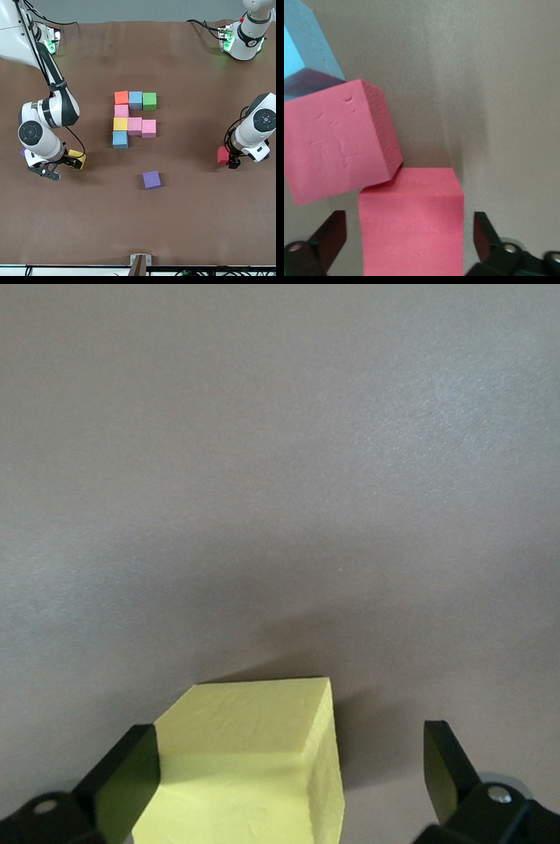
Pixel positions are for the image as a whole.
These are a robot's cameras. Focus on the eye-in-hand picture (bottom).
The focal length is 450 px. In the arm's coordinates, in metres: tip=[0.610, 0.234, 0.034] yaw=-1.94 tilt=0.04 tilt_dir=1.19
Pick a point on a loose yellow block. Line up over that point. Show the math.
Loose yellow block: pixel (248, 762)
Where the gripper would land: (291, 730)
Error right in the picture ≈ -0.011 m
Error up in the picture ≈ 0.002 m
Picture right, in the arm's axes = (cos(yaw), sin(yaw)) = (cos(-1.94), sin(-1.94)) = (-0.361, -0.933)
Picture up, in the arm's axes = (-sin(yaw), cos(yaw)) = (0.933, -0.361)
Move = error right × picture right + error up × picture up = -0.011 × (-0.361, -0.933) + 0.002 × (0.933, -0.361) = (0.006, 0.010) m
Goal = tip + move = (0.610, 0.234) + (0.006, 0.010) = (0.616, 0.244) m
Length of the move = √(0.006² + 0.010²) = 0.012 m
Lined up to begin with (within 0.02 m)? 0.012 < 0.02, so yes
